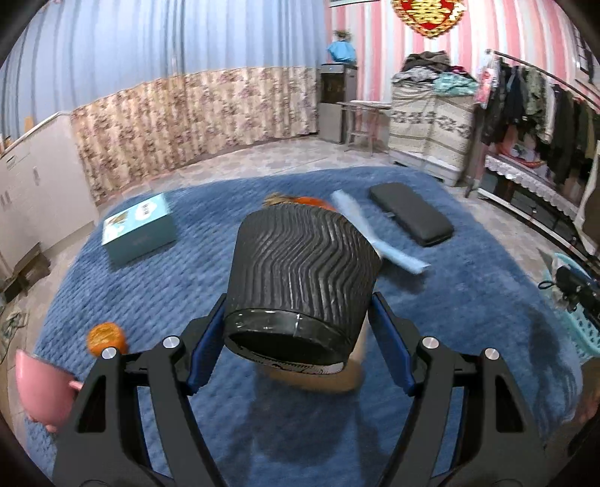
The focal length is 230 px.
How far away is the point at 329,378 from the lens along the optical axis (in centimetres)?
15.0

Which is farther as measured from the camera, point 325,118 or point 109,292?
point 325,118

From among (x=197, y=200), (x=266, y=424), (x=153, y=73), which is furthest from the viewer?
(x=153, y=73)

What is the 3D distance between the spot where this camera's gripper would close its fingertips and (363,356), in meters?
0.093

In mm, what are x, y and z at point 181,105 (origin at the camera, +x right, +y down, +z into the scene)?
(-1123, -1257, 1717)

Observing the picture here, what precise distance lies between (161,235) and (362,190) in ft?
1.086

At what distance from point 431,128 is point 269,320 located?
6.962 feet

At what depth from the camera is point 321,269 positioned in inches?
3.63

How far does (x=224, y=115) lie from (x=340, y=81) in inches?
54.62

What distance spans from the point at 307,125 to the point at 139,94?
6.792 feet

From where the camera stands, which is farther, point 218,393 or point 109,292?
point 109,292

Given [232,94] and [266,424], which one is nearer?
[266,424]

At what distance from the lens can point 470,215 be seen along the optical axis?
340mm

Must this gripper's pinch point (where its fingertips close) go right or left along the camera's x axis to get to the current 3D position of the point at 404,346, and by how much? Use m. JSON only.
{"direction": "right", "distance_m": 0.037}

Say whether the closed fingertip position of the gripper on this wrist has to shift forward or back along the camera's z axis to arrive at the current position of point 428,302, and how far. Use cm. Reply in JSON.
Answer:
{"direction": "forward", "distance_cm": 7.8}

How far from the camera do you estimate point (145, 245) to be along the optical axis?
0.268 meters

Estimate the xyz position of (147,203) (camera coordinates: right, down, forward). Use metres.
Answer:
(-0.228, -0.051, 0.290)

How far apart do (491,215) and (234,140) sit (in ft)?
8.563

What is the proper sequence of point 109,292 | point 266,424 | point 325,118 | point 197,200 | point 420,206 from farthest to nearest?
point 325,118, point 197,200, point 420,206, point 109,292, point 266,424

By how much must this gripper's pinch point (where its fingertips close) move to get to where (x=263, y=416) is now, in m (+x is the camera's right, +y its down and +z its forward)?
(-0.027, 0.097, 0.002)

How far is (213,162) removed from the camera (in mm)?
2139

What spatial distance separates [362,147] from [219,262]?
8.518 feet

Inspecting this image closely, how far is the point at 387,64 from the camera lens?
1.938 metres

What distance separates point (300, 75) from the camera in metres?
2.322

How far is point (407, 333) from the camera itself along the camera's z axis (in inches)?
3.00

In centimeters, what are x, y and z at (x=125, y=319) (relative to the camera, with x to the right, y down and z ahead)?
(-19.2, 8.9, 18.9)

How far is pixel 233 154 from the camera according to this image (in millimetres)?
2323
